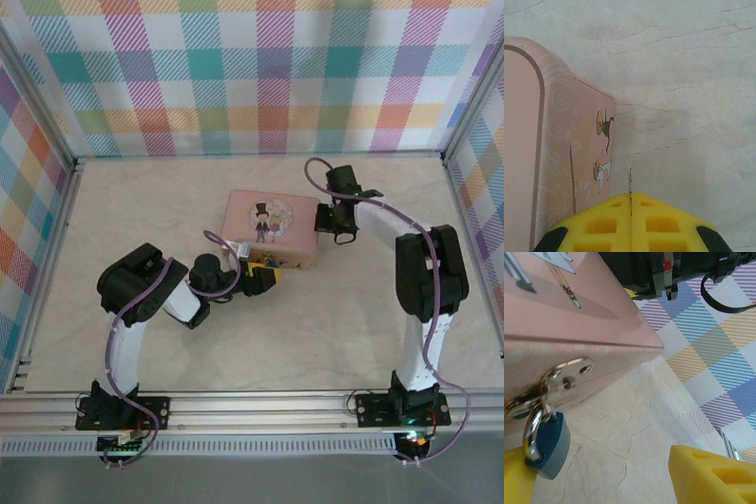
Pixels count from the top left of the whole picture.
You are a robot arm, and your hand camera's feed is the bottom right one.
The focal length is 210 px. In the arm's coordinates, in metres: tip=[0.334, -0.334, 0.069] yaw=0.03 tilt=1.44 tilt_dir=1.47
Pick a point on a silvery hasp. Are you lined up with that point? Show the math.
Silvery hasp: pixel (559, 378)
Spot straight below the gripper: (539, 493)
Offset right in the image ≈ -0.038 m (measured in the arm's xy plane; from this camera angle, the point appears right of the landing spot)
Offset up in the image ≈ 0.010 m
Image right, in the arm's axes = (cos(yaw), sin(yaw)) = (cos(0.03), sin(0.03)) = (1.000, 0.030)
Image up, in the arm's axes = (-sin(yaw), cos(yaw)) = (-0.030, 1.000)
Move = offset right * image right + offset up * image up = -0.038 * (1.000, 0.030) + 0.010 * (-0.030, 1.000) = (-0.038, 0.009) m
New position = tip + move = (0.334, -0.334) + (-0.038, 0.009) = (0.296, -0.325) m
Distance to move = sqrt((-0.038)^2 + 0.009^2) = 0.039 m
Lined up (within 0.02 m)? 0.039 >= 0.02, so no
